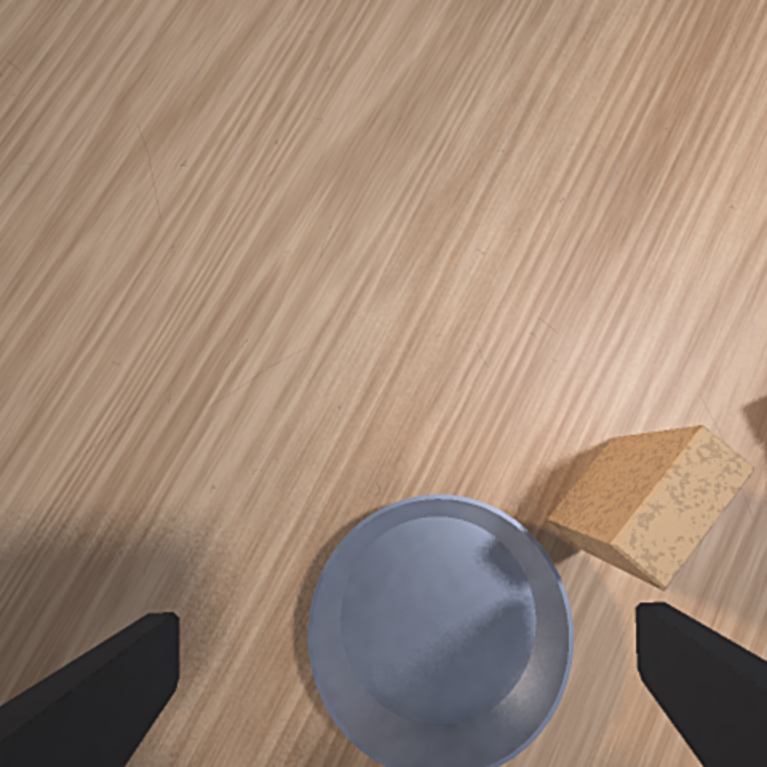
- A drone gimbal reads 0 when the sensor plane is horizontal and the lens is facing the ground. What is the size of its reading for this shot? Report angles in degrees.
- 10°
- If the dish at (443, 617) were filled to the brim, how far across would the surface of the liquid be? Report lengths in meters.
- 0.072 metres
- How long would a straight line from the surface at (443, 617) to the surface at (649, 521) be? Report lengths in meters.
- 0.072 metres
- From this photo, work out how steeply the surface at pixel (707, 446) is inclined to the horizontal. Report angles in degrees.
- 0°
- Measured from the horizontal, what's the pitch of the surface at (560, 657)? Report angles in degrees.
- 66°
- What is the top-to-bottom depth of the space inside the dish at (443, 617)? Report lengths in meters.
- 0.012 metres
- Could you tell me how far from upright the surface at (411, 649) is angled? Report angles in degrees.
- 90°
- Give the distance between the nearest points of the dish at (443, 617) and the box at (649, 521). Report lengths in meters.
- 0.008 metres
